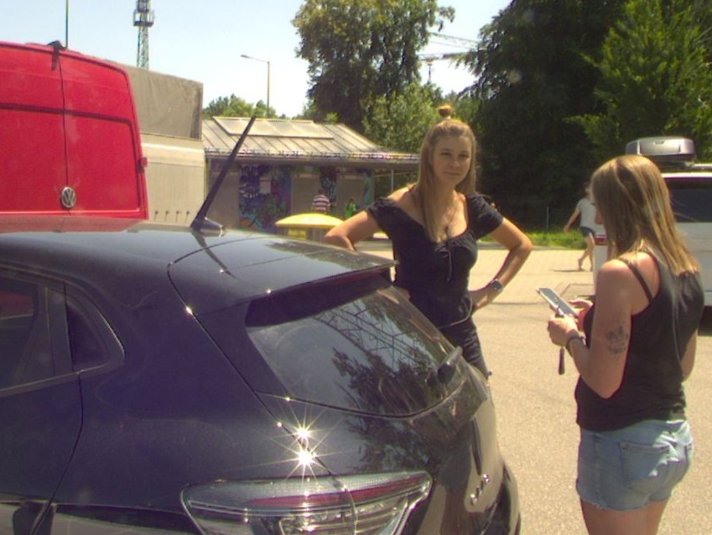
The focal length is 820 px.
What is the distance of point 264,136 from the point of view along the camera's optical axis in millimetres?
30164

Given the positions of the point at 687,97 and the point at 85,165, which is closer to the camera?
the point at 85,165

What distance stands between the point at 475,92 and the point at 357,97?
551 inches

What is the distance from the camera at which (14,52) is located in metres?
4.87

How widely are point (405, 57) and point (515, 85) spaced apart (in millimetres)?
12283

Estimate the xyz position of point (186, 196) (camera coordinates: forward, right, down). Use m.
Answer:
(9.06, -1.90, -0.75)

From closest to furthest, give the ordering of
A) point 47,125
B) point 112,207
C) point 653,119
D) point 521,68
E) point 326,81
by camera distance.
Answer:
point 47,125
point 112,207
point 653,119
point 521,68
point 326,81

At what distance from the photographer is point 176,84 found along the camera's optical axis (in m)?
8.86

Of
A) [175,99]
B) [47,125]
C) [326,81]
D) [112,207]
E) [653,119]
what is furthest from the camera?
[326,81]

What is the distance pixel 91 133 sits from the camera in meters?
5.48

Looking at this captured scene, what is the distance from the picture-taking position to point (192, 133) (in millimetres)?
9254

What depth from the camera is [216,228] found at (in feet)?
7.41

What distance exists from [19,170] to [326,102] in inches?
2356

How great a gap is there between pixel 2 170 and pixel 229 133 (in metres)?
25.2

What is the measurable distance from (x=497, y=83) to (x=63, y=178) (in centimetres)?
5428

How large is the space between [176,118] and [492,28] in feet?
170

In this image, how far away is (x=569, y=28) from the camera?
54.5 metres

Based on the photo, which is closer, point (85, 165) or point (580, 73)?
point (85, 165)

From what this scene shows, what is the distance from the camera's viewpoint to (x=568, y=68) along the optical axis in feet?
178

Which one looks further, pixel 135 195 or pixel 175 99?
pixel 175 99

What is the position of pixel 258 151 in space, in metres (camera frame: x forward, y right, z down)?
(27.90, -3.33, -3.79)

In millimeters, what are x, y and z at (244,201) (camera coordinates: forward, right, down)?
(29113, -4006, -2225)

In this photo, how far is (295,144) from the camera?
29.7m
